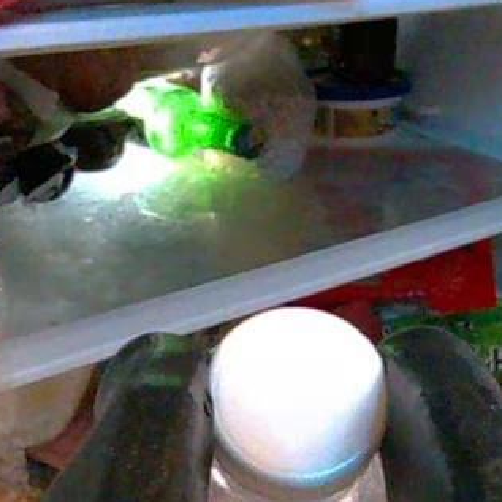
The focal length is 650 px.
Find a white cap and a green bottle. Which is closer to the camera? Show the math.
White cap: at (296, 376), depth ≈ 9.0 cm
Green bottle: at (184, 122), depth ≈ 58.4 cm
Compare the depths: 9.0 < 58.4
Answer: white cap
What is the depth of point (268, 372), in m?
0.09
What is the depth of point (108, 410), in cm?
7.8
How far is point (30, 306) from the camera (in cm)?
37.7
